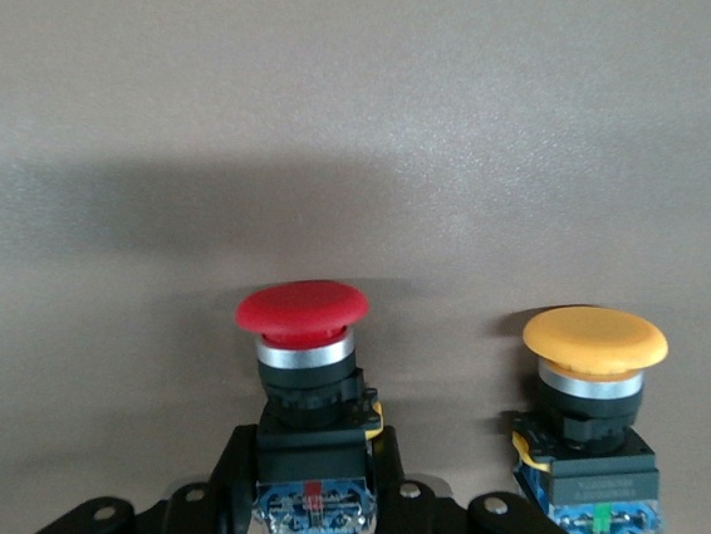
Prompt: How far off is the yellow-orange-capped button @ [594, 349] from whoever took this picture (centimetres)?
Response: 13.9 cm

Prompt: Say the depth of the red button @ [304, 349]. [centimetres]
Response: 13.2 cm

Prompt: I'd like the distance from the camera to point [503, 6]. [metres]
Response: 0.144 m

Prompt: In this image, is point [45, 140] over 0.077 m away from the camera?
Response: yes

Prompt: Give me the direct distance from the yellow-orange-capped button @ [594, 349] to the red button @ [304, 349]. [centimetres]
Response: 8.3 cm

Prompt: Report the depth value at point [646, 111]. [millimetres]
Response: 151 mm

